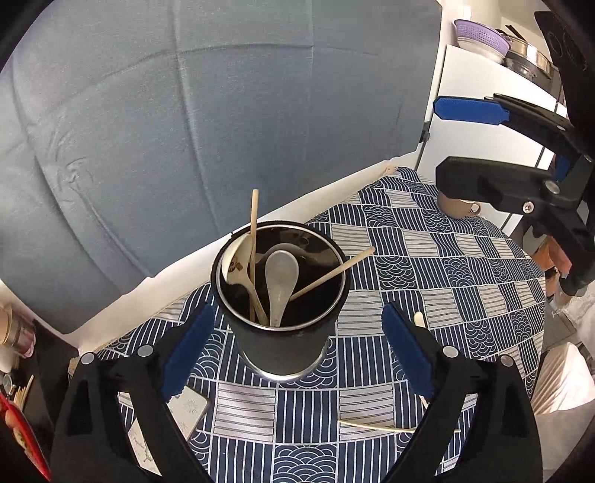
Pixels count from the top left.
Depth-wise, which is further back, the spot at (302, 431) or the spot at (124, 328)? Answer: The spot at (124, 328).
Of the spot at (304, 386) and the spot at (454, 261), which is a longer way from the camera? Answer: The spot at (454, 261).
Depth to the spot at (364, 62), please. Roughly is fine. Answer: 33 cm.
